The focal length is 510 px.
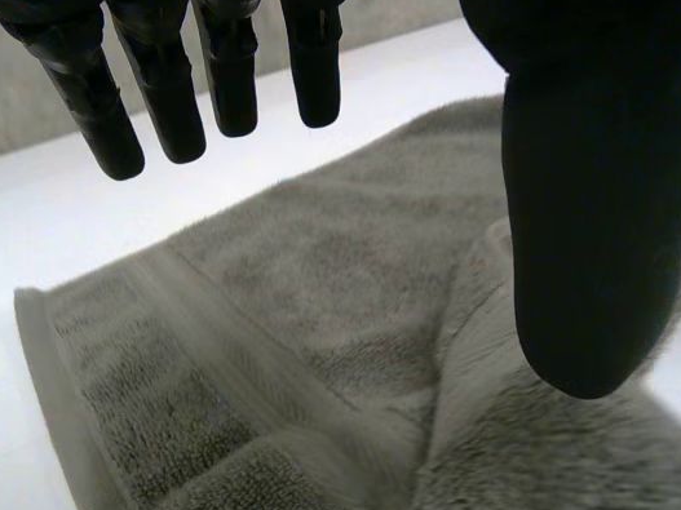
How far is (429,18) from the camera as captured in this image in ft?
2.77

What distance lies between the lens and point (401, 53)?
733 mm

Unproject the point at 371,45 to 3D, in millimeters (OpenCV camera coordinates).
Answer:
(48, -324, 804)

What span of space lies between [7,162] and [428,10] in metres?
0.65

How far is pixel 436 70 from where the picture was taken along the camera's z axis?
24.71 inches

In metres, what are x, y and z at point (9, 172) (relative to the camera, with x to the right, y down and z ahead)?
(-0.373, -0.093, 0.562)

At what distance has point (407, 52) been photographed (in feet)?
2.38

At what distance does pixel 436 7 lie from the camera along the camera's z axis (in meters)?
0.84

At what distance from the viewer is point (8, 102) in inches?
24.04

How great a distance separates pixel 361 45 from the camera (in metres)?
0.80

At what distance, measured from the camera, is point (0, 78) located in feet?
1.96

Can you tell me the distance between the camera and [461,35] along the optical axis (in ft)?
2.50

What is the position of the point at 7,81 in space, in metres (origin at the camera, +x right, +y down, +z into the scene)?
(-0.400, -0.208, 0.602)
